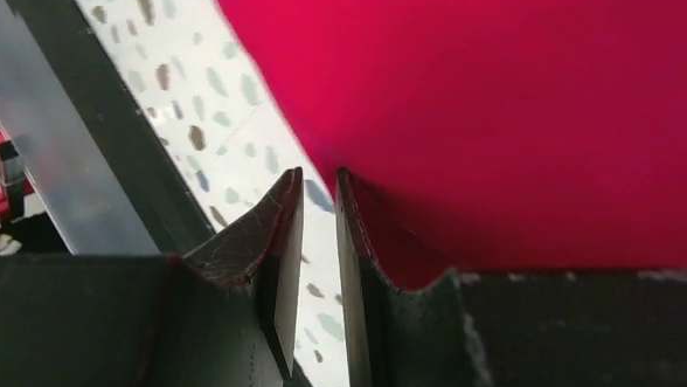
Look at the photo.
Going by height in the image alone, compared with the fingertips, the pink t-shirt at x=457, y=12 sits higher.
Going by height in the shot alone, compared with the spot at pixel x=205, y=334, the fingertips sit higher.
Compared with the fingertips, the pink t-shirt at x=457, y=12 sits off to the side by 3.1 centimetres to the right.
